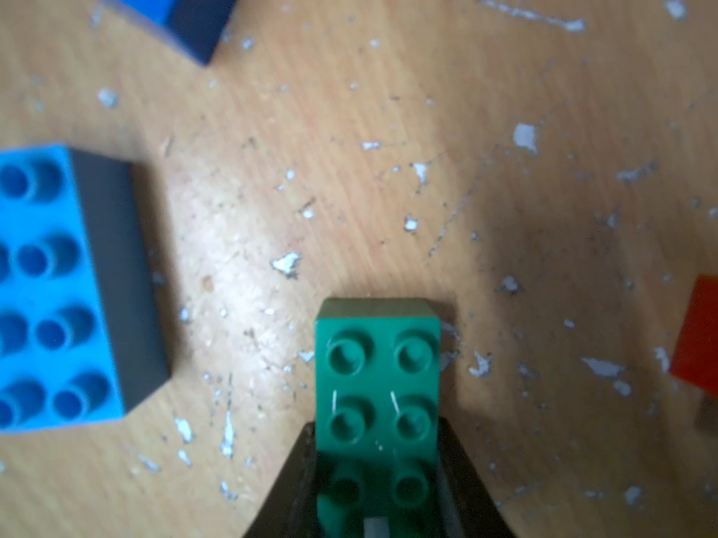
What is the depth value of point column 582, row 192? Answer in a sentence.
The depth of point column 582, row 192 is 0.09 metres.

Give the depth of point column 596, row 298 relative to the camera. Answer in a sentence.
From the viewpoint of this photo, point column 596, row 298 is 0.09 metres away.

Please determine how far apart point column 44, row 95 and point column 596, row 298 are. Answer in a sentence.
Going straight from point column 44, row 95 to point column 596, row 298 covers 0.17 metres.

